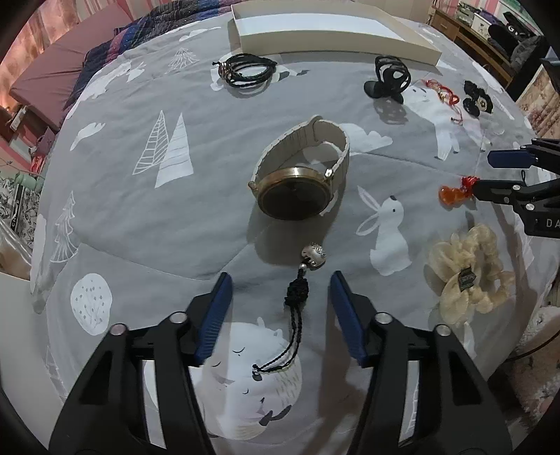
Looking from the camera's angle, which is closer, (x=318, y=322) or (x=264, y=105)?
(x=318, y=322)

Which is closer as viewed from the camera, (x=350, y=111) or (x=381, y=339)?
(x=381, y=339)

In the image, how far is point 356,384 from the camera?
0.104 meters

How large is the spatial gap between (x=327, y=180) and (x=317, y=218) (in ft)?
0.109

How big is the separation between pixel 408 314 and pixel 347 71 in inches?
9.95

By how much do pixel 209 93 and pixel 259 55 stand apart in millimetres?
92

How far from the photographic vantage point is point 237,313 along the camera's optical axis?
124mm

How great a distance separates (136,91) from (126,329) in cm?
29.9

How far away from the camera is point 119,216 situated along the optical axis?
0.481 feet

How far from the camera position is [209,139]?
0.168 metres

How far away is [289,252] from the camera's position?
0.446 feet

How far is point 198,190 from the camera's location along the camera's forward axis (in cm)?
15.2

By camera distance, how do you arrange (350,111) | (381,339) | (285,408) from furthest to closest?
(350,111)
(285,408)
(381,339)

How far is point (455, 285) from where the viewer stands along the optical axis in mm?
106

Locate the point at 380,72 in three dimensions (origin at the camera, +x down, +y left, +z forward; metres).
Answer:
(-0.154, -0.103, 0.163)

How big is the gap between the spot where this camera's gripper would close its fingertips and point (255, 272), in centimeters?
1.6

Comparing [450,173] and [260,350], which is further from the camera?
[450,173]

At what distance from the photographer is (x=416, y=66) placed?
0.711 feet

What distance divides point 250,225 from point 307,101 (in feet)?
0.428

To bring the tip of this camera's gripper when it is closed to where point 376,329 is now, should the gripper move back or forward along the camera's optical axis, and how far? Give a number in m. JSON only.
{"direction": "back", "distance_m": 0.060}

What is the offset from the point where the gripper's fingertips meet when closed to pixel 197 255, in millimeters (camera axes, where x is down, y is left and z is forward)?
(-13, 55, 6)

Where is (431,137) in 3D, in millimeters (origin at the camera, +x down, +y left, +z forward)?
(-87, -153, 167)

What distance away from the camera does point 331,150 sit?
161 mm

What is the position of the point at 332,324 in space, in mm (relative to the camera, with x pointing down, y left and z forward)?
(62, -32, 120)

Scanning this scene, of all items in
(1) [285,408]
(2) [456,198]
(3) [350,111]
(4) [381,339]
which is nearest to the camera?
(4) [381,339]

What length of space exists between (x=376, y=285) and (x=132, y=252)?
0.177 metres

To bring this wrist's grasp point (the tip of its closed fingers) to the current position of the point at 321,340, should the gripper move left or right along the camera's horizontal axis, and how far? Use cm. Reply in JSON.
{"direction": "right", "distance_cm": 2.6}
